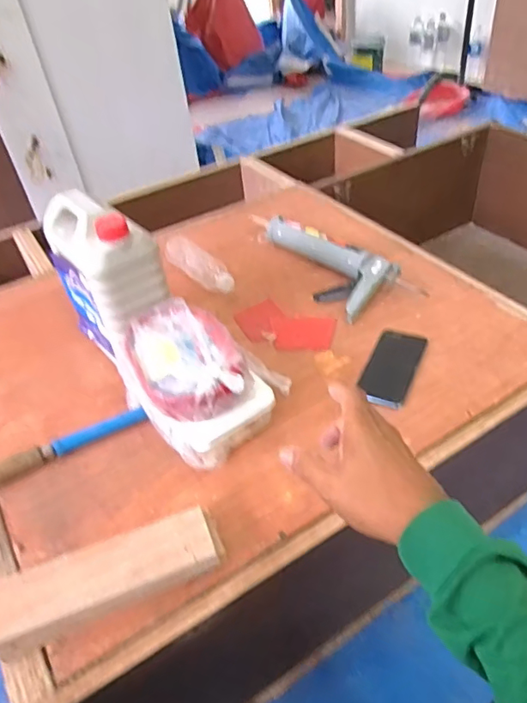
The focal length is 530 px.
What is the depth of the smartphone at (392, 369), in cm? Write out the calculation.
Edge pixels: (405, 332), (376, 404)
Physical span parallel to the image plane: about 11.6 cm
Span in the image = sqrt((405 - 376)^2 + (404 - 332)^2) = 78 px
Distance from the camera = focal length * physical span / span in the image = 530 * 11.6 / 78 = 78.8 cm
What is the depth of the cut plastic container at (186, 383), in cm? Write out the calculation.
Edge pixels: (139, 318), (245, 440)
Physical span parallel to the image plane: about 21.9 cm
Span in the image = sqrt((245 - 139)^2 + (440 - 318)^2) = 162 px
Distance from the camera = focal length * physical span / span in the image = 530 * 21.9 / 162 = 71.6 cm
